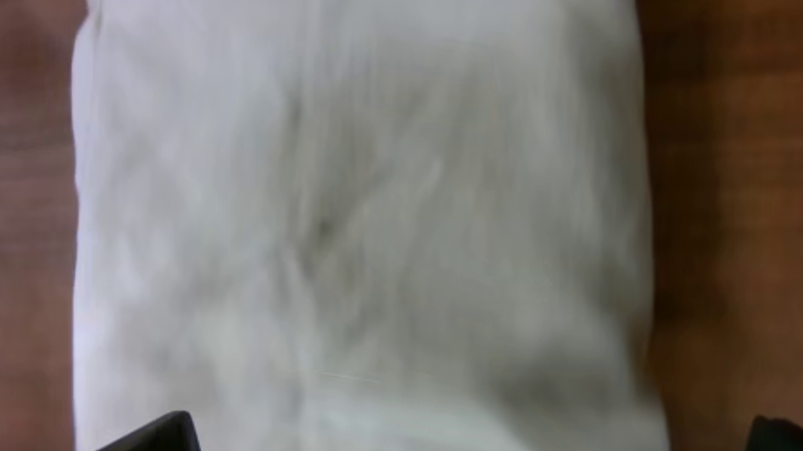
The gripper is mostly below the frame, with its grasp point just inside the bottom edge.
### Teleop check — nudging the hand 10 cm forward, would it still be short of the white cloth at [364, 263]? True or false?
false

### To center the gripper on the white cloth, go left or right?
left

